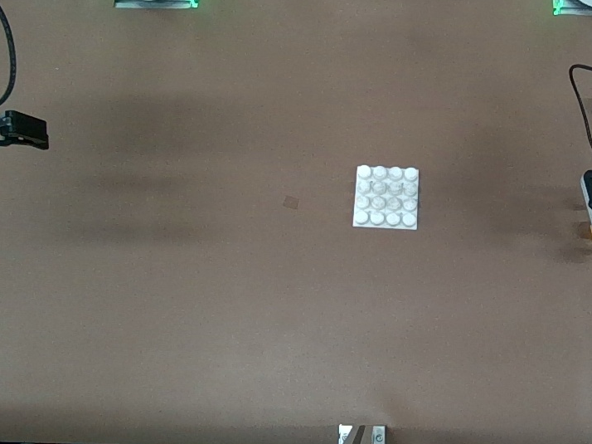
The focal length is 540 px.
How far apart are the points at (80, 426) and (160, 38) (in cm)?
81.8
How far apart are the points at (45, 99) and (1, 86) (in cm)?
10.5
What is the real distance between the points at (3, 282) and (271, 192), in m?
0.546
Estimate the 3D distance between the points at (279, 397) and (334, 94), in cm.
63.0
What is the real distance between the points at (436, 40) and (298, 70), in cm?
32.3
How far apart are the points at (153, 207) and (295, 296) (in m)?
0.348
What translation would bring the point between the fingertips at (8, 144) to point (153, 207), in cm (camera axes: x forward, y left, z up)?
37.8, -4.4, -9.7
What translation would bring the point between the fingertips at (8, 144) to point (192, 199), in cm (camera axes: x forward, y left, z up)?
38.5, -12.1, -8.0
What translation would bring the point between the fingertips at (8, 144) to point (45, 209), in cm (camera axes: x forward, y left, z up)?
37.9, 17.9, -10.0
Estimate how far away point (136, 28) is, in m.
1.249
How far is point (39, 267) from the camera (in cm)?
106.8
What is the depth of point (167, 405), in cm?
98.4
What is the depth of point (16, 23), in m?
1.253
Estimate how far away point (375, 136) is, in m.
1.160
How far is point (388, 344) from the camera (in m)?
1.021
